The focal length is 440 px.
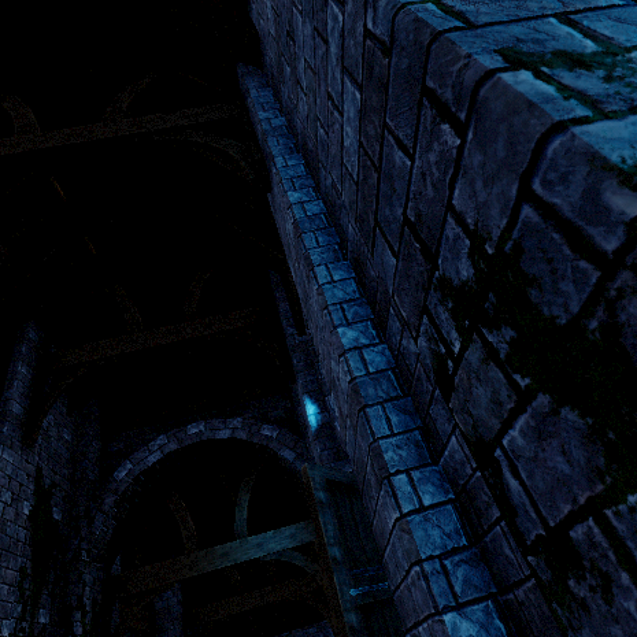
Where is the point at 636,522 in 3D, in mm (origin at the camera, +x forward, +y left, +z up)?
(623, -426, -272)

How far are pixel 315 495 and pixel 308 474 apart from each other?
0.15 meters

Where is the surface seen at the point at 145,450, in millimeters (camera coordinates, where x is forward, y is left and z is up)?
(9524, 3727, -2807)

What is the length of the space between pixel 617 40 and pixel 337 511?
10.5ft

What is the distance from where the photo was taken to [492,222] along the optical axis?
0.77 meters

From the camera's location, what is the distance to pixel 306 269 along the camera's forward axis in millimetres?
3252

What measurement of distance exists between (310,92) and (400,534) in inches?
80.6

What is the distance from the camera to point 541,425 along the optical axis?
0.78m

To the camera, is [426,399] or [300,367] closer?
[426,399]

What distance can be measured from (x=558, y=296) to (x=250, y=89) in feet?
16.8

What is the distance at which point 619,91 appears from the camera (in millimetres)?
643

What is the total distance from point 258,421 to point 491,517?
27.8ft

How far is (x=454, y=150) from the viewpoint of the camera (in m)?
0.83

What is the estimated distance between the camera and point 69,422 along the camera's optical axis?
9211 mm

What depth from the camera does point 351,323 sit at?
2774mm

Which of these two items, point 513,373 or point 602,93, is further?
point 513,373

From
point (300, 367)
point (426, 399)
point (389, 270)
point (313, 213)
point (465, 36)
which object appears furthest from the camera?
point (300, 367)

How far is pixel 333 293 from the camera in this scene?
293 centimetres

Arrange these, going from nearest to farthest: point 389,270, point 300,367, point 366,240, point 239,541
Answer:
point 389,270 → point 366,240 → point 300,367 → point 239,541

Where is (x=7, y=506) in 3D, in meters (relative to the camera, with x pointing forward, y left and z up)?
(6.27, 4.42, -2.65)

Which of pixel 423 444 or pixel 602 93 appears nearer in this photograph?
pixel 602 93

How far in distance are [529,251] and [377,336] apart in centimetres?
203

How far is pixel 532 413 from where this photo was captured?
0.80m
